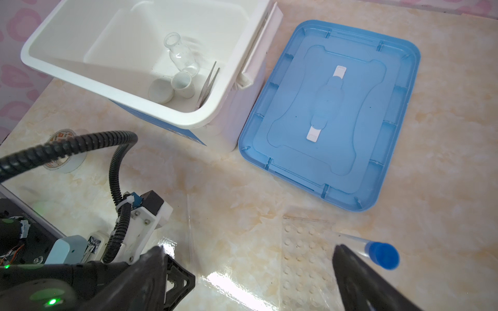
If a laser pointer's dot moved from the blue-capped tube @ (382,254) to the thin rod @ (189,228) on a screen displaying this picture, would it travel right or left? left
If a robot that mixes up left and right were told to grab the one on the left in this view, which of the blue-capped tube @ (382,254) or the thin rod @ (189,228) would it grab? the blue-capped tube
